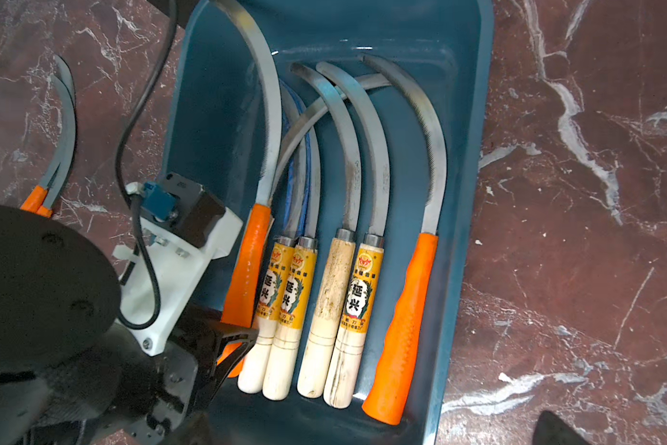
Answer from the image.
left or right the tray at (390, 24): right
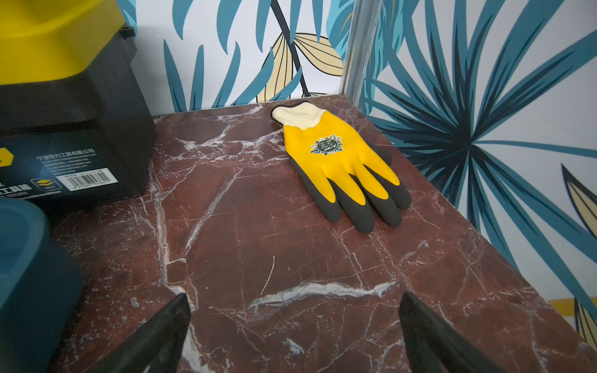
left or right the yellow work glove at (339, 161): right
